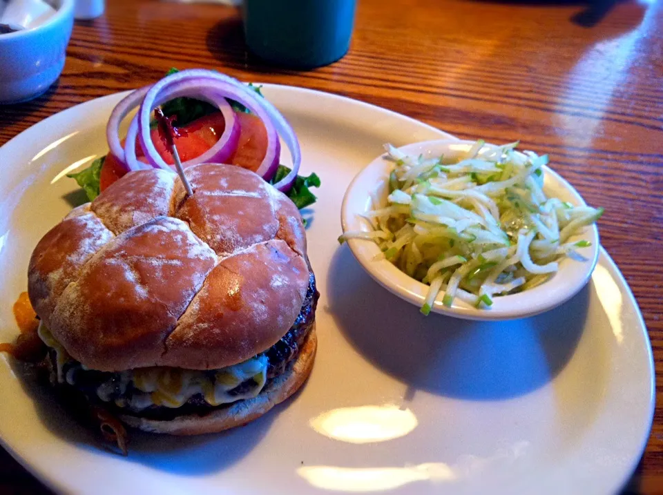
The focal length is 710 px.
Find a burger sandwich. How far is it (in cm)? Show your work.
Pixel: (177, 300)
Opposite edges: (36, 313), (314, 288)
Span in pixels = √((314 − 36)² + (313 − 288)²) = 279 px
Physical span ≈ 10.5 cm
Depth = focal length × physical span / span in pixels = 710 × 10.5 / 279 = 26.7 cm
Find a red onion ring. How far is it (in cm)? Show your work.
Pixel: (242, 98)
Opposite edges: (159, 81), (300, 150)
Span in pixels = √((300 − 159)² + (150 − 81)²) = 157 px
Physical span ≈ 8.1 cm
Depth = focal length × physical span / span in pixels = 710 × 8.1 / 157 = 36.6 cm
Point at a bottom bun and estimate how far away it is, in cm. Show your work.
Pixel: (239, 406)
Opposite edges: (133, 427), (311, 368)
Span in pixels = √((311 − 133)² + (427 − 368)²) = 188 px
Physical span ≈ 7.3 cm
Depth = focal length × physical span / span in pixels = 710 × 7.3 / 188 = 27.6 cm
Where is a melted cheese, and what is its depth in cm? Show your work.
Pixel: (168, 381)
Opposite edges: (56, 371), (262, 387)
Span in pixels = √((262 − 56)² + (387 − 371)²) = 207 px
Physical span ≈ 7.7 cm
Depth = focal length × physical span / span in pixels = 710 × 7.7 / 207 = 26.4 cm
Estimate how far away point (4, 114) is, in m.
0.39
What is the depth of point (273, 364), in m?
0.28
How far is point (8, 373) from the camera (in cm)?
27.1
